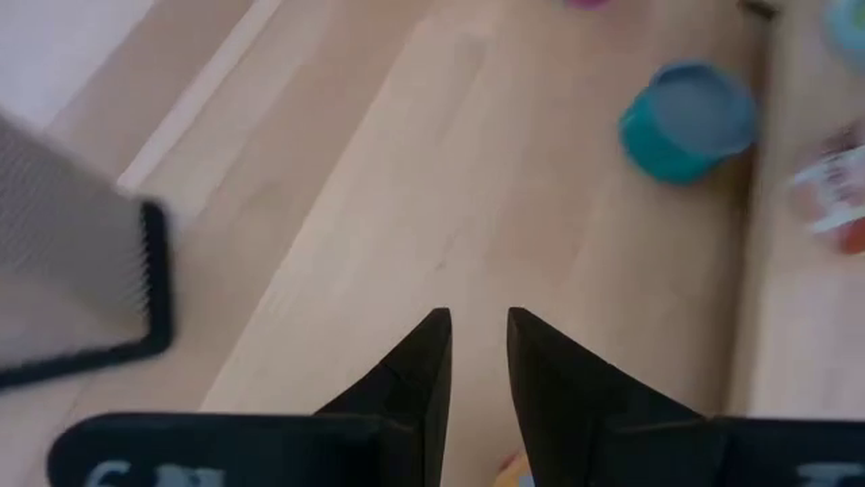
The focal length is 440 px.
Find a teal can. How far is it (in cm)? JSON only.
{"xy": [687, 122], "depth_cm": 24.5}
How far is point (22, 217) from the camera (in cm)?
13.0
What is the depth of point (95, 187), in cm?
16.9
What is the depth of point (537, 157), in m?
0.257
